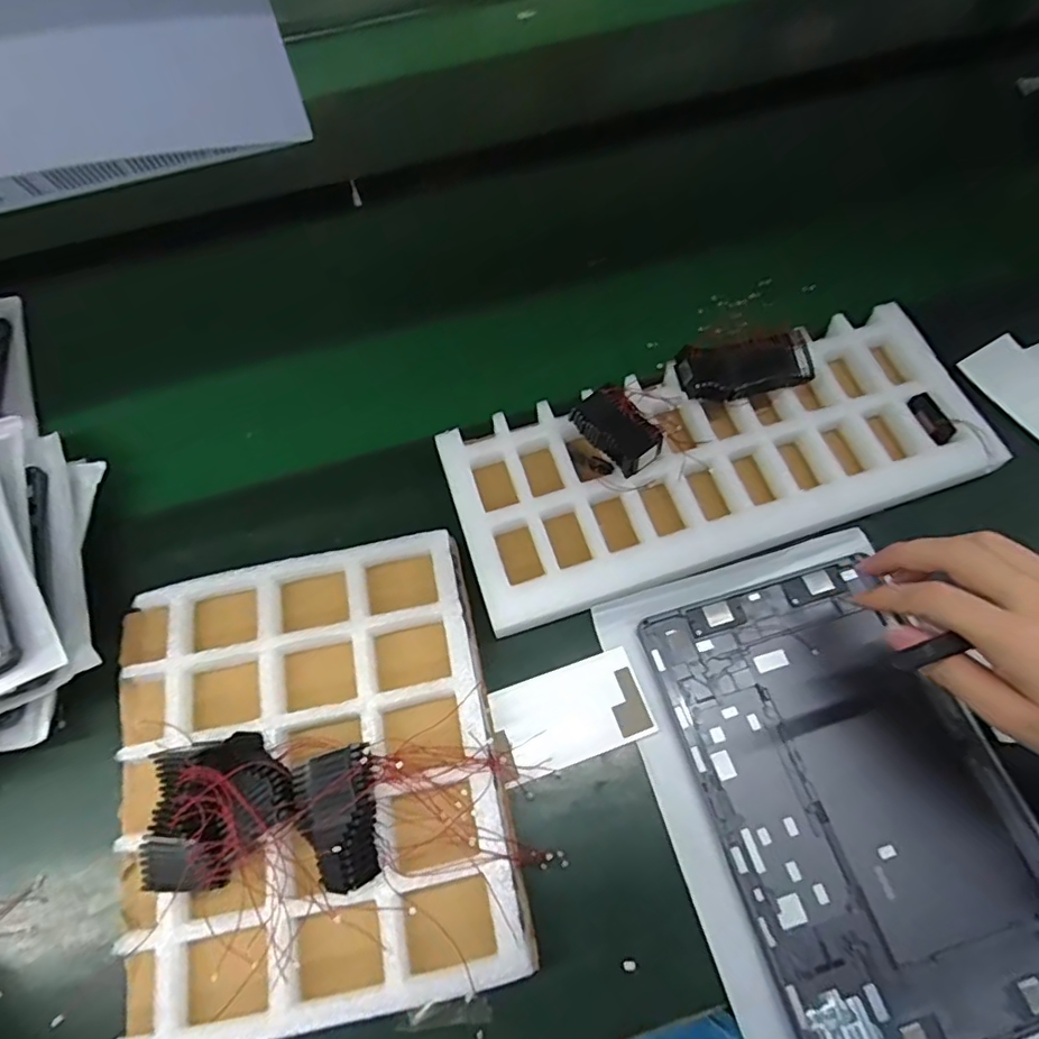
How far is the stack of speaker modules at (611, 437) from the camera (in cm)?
44.3
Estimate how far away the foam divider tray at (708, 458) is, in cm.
45.8
